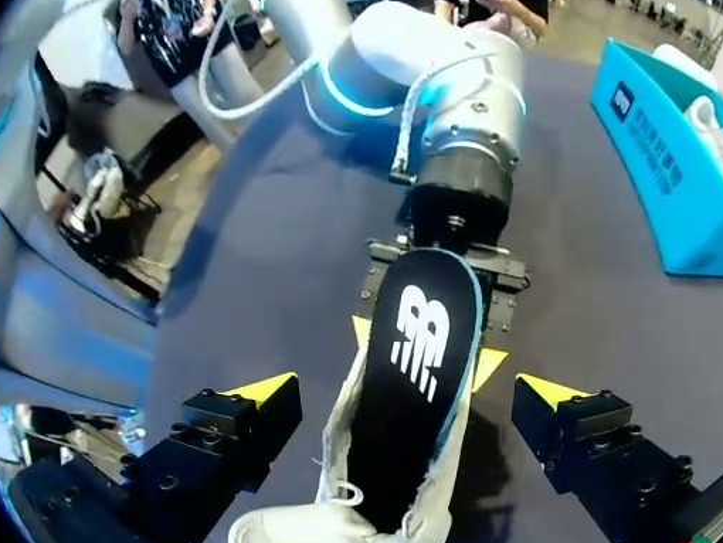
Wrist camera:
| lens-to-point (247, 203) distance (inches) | 15.5 |
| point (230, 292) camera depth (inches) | 13.1 |
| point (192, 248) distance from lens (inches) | 15.1 |
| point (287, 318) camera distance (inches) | 11.8 |
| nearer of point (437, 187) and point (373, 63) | point (437, 187) |
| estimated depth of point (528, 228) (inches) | 11.1 |
